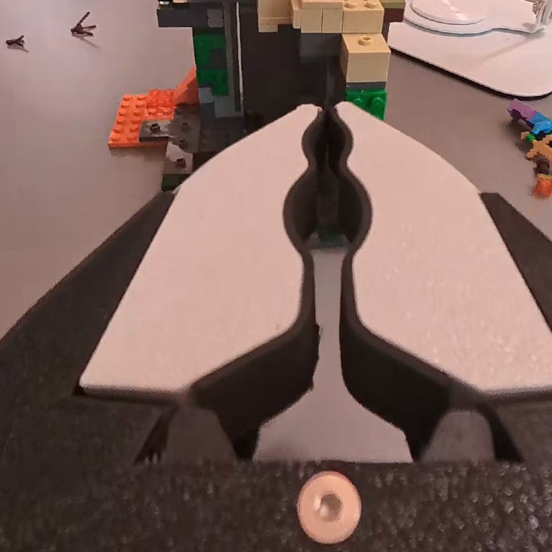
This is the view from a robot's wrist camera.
Operator: Which has the larger distance to the camera, the orange plate near (x=145, y=114) or the spot at (x=503, y=472)?
a: the orange plate near (x=145, y=114)
b: the spot at (x=503, y=472)
Robot: a
Operator: How far does the camera sit from the white stand near (x=486, y=40)?
a: 349 mm
b: 566 mm
c: 133 mm
d: 216 mm
Robot: a
Operator: the depth at the spot at (x=305, y=207)?
a: 58 mm
b: 99 mm
Robot: b
Operator: Need depth of the spot at (x=441, y=15) from the camera.
a: 532 mm
b: 242 mm
c: 359 mm
Robot: c
Operator: Please tell me the depth of the spot at (x=389, y=299) as seen from the camera.
a: 367 mm
b: 35 mm
c: 77 mm
d: 168 mm
Robot: c
Operator: In the actual world, the white stand near (x=486, y=40) is how far from the orange plate near (x=145, y=114)?
a: 256 mm
b: 66 mm
c: 505 mm
d: 130 mm
Robot: a
Operator: How far into the scene is the spot at (x=161, y=430), counting from the camera?
a: 148 mm
b: 68 mm
Robot: b
Operator: How far away does the spot at (x=282, y=89) sit from the point where this was shot?
a: 266 mm
b: 183 mm
Robot: a
